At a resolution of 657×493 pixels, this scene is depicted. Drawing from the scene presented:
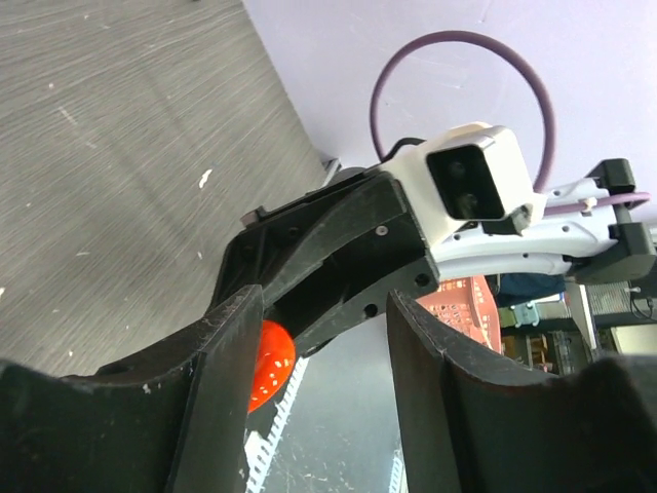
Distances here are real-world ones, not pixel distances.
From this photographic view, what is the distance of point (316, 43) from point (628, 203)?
497mm

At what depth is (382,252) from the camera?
223mm

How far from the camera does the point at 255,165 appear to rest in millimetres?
544

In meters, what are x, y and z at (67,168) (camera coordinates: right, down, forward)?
(-0.208, -0.063, 0.316)

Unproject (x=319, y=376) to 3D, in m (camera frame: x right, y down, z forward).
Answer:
(-0.013, 0.185, 0.580)

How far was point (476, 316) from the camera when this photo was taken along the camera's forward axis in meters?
0.872

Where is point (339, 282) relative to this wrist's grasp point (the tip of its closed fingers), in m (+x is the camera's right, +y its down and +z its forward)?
(0.008, 0.002, 0.075)

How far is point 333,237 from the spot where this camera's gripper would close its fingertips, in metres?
0.053

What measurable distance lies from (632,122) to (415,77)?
0.342 m

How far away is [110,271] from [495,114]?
59.8cm

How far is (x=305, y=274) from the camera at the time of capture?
0.634 feet

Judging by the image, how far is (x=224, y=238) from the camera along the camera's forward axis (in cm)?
46.3

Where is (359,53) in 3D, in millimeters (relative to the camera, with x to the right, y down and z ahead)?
(50, -310, 638)

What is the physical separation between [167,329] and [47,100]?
0.213 meters

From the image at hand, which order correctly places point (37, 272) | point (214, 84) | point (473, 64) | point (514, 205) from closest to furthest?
point (514, 205)
point (37, 272)
point (214, 84)
point (473, 64)

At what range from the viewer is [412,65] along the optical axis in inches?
24.81

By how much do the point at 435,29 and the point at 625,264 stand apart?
1.409ft

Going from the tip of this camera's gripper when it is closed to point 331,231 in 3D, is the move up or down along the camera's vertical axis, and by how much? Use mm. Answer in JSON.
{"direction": "up", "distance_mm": 25}

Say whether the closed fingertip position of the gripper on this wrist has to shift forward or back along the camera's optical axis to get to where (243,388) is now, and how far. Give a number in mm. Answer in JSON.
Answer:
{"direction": "back", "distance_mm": 37}

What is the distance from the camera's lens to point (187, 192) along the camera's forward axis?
1.393 feet

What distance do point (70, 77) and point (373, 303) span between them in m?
0.319

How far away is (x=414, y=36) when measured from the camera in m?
0.604

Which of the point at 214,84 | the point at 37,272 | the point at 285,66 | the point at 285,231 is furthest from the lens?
the point at 285,66

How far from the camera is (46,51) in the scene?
12.56 inches

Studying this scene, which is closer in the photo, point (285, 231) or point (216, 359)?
point (216, 359)

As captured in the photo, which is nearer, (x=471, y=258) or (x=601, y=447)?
(x=601, y=447)
